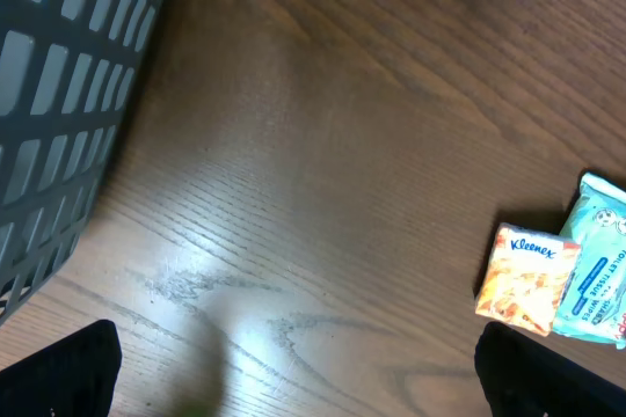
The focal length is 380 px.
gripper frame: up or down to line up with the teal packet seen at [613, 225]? down
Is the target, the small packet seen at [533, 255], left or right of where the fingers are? right
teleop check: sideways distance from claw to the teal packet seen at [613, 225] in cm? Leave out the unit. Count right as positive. +24.1
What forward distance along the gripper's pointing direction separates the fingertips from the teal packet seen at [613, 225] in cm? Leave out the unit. 17.8
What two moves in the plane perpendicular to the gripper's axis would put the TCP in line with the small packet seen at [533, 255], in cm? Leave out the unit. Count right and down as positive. +17.9, +8.2
